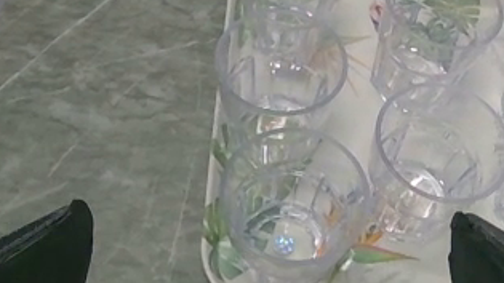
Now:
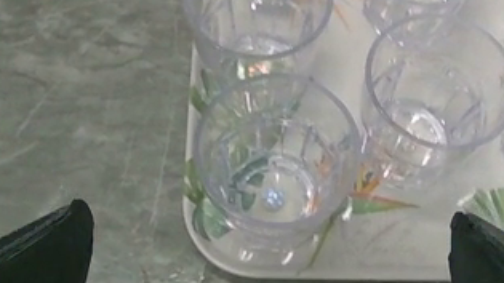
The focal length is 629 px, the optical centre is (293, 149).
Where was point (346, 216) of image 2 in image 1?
[346, 268]
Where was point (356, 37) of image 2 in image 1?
[363, 103]
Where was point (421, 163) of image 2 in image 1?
[422, 216]
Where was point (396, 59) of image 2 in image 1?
[400, 123]
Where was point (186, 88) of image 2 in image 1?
[207, 140]
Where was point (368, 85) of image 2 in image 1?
[377, 143]
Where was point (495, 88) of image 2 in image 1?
[489, 154]
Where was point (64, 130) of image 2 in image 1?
[93, 172]
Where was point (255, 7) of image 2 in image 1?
[274, 70]
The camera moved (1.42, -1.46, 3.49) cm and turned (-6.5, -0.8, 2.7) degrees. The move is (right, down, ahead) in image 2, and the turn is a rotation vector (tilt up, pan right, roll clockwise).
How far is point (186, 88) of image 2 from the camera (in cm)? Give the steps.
Match in image 1: (207, 140)
Lens distortion: small
Without the rotation = (207, 140) rotated by (6.5, 0.8, -2.7) degrees = (213, 72)
Disparity in x = 213 − 186 = 27 px
Pixels from centre = 213 − 293 = -80 px
Depth = (focal length × move right − pixels from centre × move ahead) ÷ disparity = (629 × 1.42 − (-80) × 3.49) ÷ 27 = (893.18 − (-279.2)) ÷ 27 = 1172.38 ÷ 27 = 43.4 cm
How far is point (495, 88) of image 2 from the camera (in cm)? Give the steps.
Match in image 1: (489, 154)
Lens distortion: small
Without the rotation = (489, 154) rotated by (6.5, 0.8, -2.7) degrees = (498, 73)
Disparity in y = 73 − 88 = -15 px
Pixels from centre = 73 − 149 = -76 px
Depth = (focal length × move down − pixels from centre × move ahead) ÷ disparity = (629 × (-1.46) − (-76) × 3.49) ÷ (-15) = (-918.34 − (-265.24)) ÷ (-15) = -653.1 ÷ (-15) = 43.5 cm
